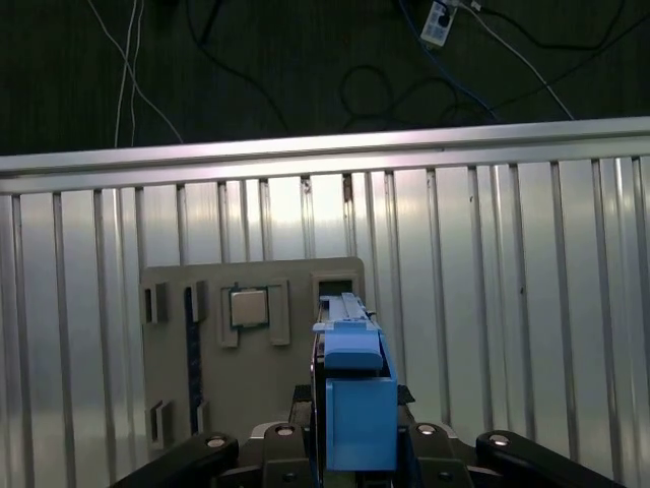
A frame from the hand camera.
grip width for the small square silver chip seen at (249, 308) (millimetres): 33
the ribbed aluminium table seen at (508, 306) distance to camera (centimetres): 38.5
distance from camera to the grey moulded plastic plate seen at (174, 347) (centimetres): 37.4
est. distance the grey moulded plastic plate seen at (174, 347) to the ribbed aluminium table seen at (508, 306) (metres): 0.319
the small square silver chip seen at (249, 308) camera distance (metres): 0.365
